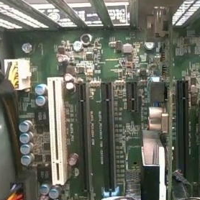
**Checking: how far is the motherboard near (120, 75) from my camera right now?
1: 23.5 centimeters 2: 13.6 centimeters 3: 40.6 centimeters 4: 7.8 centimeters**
1: 23.5 centimeters

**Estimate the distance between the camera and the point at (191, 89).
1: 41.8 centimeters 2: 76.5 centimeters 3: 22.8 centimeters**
3: 22.8 centimeters

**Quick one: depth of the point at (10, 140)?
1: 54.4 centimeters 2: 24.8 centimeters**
2: 24.8 centimeters

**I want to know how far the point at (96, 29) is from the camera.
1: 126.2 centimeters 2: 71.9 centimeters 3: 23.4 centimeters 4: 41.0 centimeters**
3: 23.4 centimeters

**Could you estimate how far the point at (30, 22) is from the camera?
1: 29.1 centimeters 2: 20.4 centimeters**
2: 20.4 centimeters

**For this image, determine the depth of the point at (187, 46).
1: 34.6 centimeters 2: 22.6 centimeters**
2: 22.6 centimeters

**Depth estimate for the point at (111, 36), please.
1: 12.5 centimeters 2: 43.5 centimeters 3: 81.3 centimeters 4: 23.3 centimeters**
4: 23.3 centimeters

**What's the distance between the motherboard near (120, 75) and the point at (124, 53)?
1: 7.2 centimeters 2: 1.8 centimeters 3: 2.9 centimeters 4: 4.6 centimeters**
2: 1.8 centimeters

